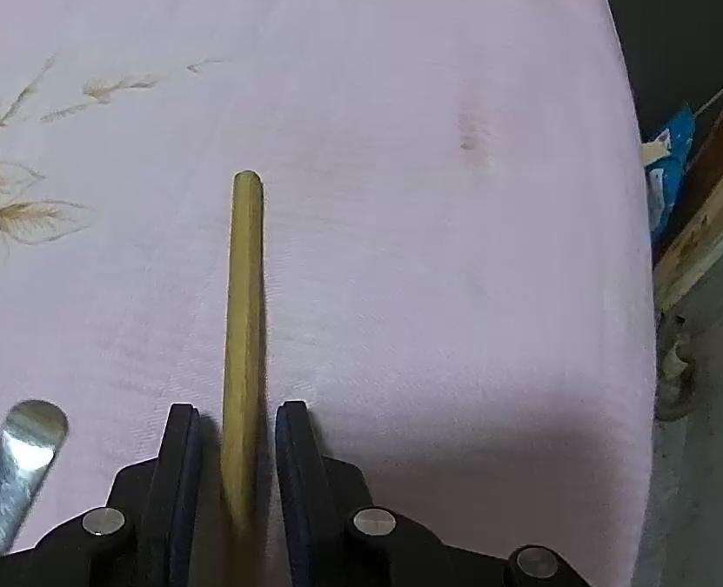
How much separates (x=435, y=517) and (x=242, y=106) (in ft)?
0.462

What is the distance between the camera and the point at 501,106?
177mm

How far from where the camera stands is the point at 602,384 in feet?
0.430

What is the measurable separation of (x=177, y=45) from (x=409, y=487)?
179 mm

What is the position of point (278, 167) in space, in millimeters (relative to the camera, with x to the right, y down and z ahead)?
(-25, -39, 160)

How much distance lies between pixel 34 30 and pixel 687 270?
99.6cm

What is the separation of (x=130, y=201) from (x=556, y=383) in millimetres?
134

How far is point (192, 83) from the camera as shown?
0.584ft

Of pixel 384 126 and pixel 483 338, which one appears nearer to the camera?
pixel 483 338

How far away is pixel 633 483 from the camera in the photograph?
12.0 cm

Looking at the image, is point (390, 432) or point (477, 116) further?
point (477, 116)

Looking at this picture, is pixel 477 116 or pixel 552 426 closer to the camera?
pixel 552 426

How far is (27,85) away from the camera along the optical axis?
17.8 centimetres

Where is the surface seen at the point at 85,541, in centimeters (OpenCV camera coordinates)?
(-4.0, 3.9, 6.8)

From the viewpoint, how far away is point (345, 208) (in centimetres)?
15.4

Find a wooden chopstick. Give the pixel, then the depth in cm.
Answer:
(244, 312), 13.0 cm

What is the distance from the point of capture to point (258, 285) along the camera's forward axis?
0.460 ft

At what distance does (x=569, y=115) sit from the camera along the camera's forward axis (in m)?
0.179
